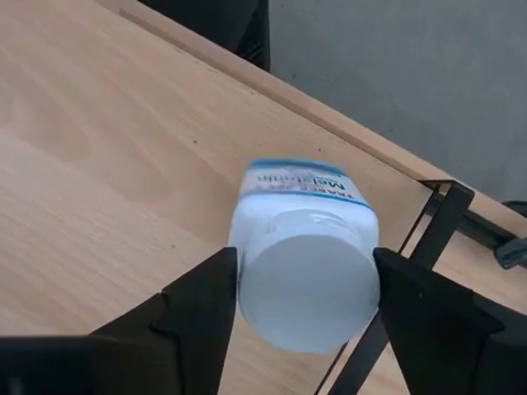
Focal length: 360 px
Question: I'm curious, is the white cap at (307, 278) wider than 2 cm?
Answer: yes

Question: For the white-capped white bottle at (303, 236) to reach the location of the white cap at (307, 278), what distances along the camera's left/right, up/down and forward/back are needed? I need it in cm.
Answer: 0.1 cm right, 1.1 cm down, 0.2 cm forward

